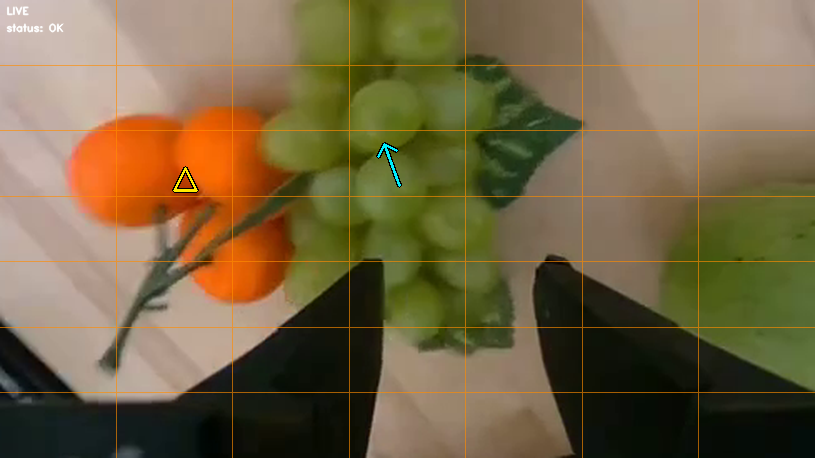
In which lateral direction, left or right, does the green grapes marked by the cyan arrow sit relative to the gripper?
Left.
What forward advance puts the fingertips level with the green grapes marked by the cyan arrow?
Around 3.9 centimeters.
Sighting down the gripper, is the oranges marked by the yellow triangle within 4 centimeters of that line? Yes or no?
No.
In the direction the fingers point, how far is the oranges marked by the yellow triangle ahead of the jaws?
Around 7.7 centimeters.
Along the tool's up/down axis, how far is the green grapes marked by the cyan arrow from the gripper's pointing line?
1.8 centimeters up.
